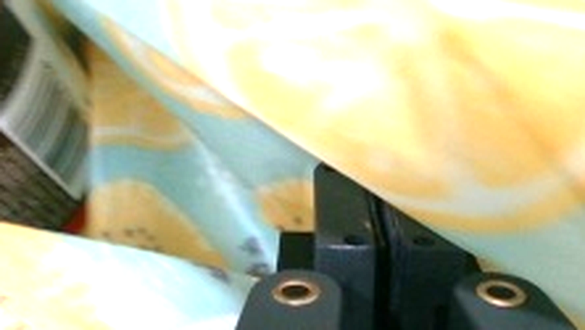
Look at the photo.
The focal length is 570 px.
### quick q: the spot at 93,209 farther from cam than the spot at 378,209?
Yep.

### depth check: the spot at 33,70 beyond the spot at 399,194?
Yep.

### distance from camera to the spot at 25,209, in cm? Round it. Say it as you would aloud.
Twelve centimetres.

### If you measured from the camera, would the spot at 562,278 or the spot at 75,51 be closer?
The spot at 562,278.

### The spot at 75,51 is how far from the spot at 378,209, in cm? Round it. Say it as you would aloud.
Eight centimetres.

